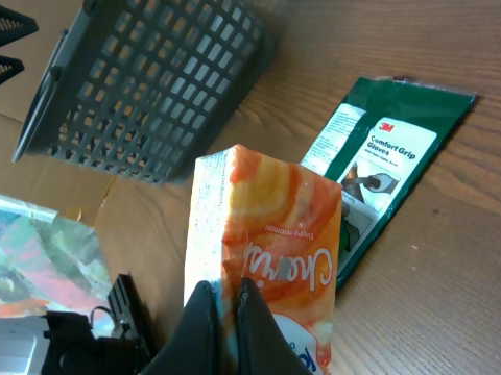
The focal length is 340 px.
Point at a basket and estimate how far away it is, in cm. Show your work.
Position in the image: (158, 64)
Edge pixels: (47, 68), (241, 99)
Size in the image = √((241 - 47)² + (99 - 68)²) = 196 px
Real size ≈ 29.8 cm
Depth = focal length × real size / size in the image = 340 × 29.8 / 196 = 51.7 cm
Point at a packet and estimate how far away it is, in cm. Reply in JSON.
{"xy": [381, 140], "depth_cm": 33.6}
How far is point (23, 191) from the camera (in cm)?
89.5
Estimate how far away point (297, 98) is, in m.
0.48
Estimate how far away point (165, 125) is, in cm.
55.3
